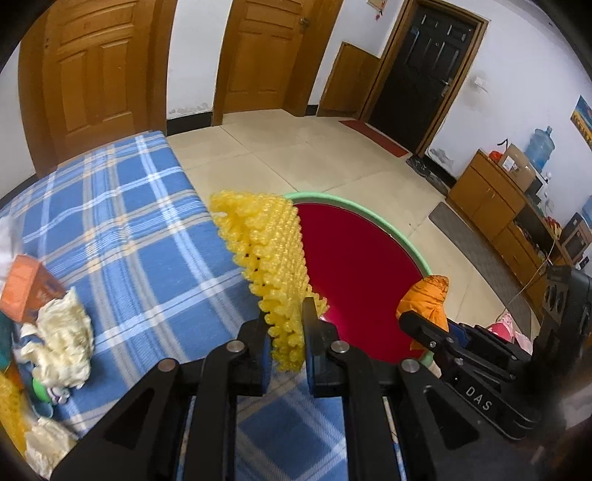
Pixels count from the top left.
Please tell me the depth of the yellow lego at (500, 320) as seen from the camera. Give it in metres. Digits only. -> no yellow lego in this image
